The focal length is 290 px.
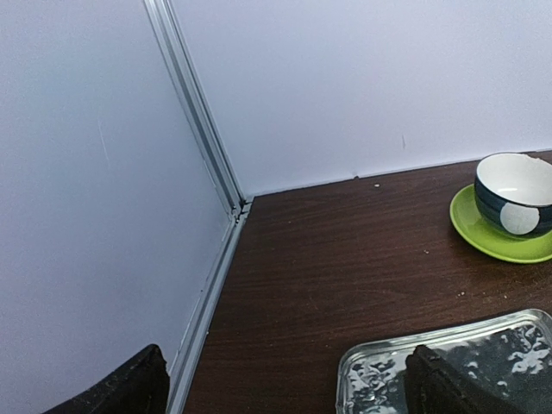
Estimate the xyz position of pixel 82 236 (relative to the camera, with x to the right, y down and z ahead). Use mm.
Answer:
(-176, 19, 212)

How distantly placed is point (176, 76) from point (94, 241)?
29.8 cm

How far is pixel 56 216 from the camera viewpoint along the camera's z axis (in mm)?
187

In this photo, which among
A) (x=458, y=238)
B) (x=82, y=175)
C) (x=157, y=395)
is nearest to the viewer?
(x=157, y=395)

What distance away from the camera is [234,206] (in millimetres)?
528

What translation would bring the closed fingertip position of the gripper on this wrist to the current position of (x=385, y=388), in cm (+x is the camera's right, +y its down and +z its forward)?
(7.6, 7.7, 9.0)

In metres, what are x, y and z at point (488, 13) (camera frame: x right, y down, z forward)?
(0.317, -0.312, 0.294)

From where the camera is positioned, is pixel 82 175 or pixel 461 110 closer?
pixel 82 175

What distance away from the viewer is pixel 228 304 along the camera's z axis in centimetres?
30.4

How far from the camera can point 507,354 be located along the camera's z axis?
6.47 inches

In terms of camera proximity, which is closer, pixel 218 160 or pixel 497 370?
pixel 497 370

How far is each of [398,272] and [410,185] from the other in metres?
0.172

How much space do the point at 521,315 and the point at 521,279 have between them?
0.156 feet

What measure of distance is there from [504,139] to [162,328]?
59.9 centimetres

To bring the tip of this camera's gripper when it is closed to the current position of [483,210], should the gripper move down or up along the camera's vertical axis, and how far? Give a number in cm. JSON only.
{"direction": "up", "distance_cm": 5.9}

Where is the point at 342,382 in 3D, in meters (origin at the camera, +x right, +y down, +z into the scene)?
(0.047, 0.130, 0.198)

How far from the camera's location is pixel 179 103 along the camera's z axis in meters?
0.410

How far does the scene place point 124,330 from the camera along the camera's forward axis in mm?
238

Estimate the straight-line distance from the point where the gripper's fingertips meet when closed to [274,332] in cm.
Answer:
17.6

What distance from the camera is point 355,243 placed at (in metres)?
0.331

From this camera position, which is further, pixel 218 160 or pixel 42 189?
pixel 218 160

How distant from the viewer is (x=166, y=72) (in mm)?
377

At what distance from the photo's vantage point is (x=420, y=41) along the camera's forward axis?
35.0 centimetres

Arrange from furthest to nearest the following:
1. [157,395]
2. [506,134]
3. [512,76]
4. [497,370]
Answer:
[506,134] → [512,76] → [497,370] → [157,395]

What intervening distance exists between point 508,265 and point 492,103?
30.0cm

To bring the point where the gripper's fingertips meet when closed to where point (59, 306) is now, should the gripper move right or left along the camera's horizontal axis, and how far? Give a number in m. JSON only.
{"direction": "left", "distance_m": 0.177}

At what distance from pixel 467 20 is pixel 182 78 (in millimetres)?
458
